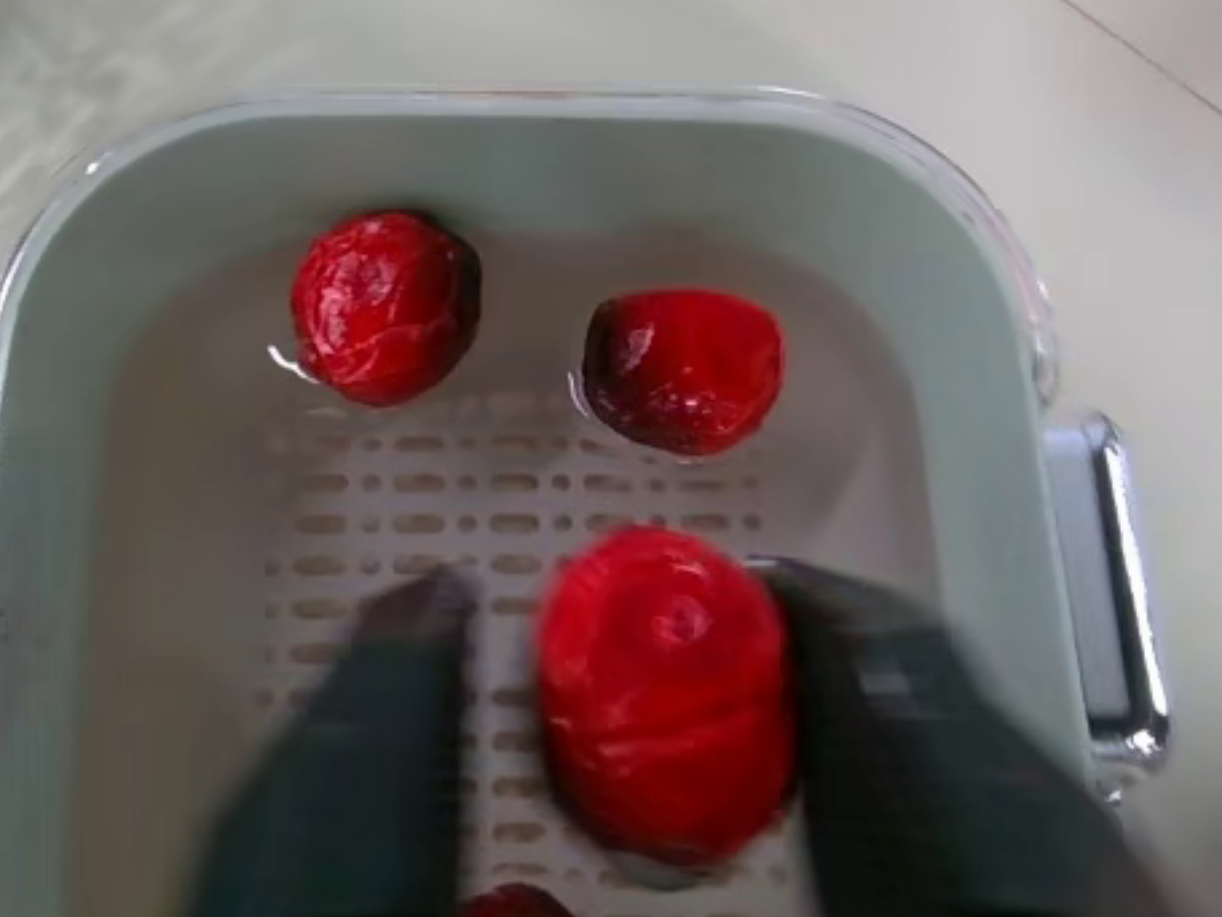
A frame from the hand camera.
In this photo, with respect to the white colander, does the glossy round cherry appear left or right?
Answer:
Right
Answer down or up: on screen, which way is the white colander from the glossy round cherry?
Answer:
Down
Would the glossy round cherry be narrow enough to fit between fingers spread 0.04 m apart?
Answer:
Yes
